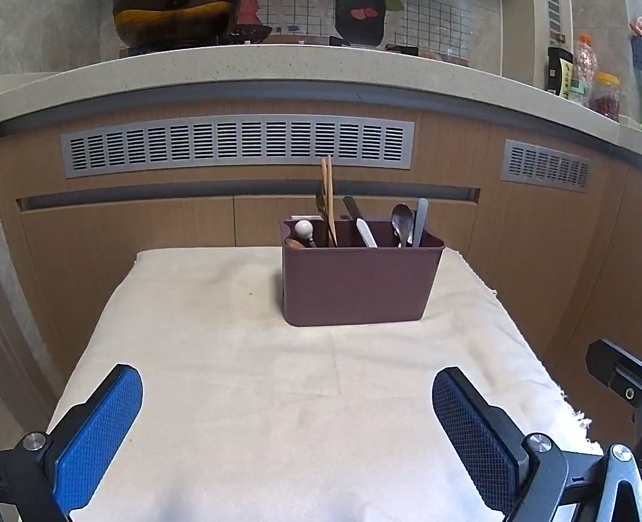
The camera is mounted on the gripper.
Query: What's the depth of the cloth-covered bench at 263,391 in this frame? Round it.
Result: Roughly 31 centimeters.
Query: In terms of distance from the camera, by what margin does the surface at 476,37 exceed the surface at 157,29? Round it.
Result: Roughly 41 centimeters.
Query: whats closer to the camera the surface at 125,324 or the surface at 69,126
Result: The surface at 125,324.
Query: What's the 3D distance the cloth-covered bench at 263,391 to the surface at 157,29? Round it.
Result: Roughly 68 centimeters.
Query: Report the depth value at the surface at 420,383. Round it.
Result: Roughly 33 centimeters.
